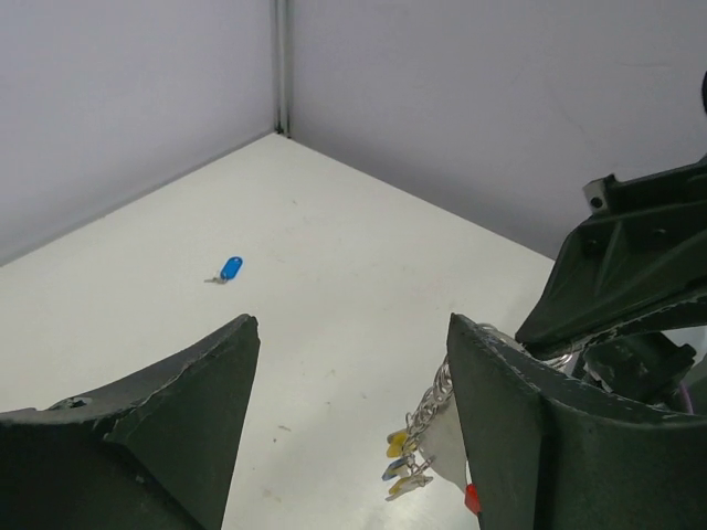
* **depth to point column 99, row 308 (m):** 0.566
* **3D dist point column 207, row 199 to point column 506, row 241 (m):** 0.522
* **3D distance between point column 363, row 122 and point column 371, row 205 (m):** 0.195
* **which nearer point column 506, row 241 vs point column 363, row 122:** point column 506, row 241
* **point column 99, row 308 distance from point column 331, row 52 (m):** 0.602
* **sensor-to-point column 331, row 52 distance (m):** 0.815
* **sensor-to-point column 207, row 199 distance (m):** 0.753
